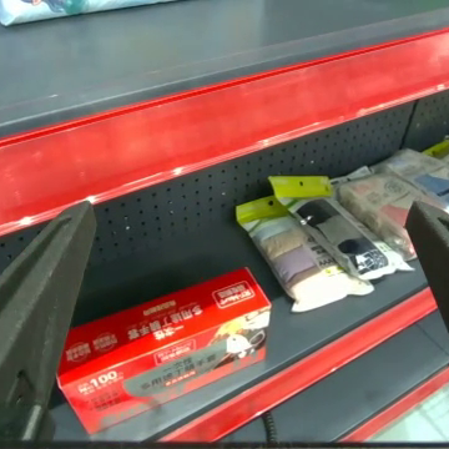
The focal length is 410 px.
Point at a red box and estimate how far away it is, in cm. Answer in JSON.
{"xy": [161, 348], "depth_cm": 44.4}
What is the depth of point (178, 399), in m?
0.522
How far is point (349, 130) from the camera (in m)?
0.792
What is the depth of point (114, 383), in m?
0.448
